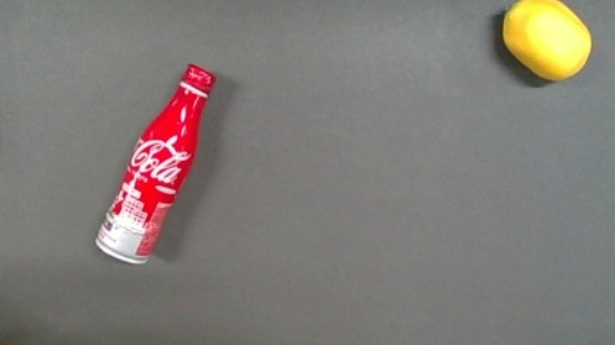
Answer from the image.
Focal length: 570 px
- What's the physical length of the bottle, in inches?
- approx. 7.4 inches
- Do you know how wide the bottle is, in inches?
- approx. 1.9 inches
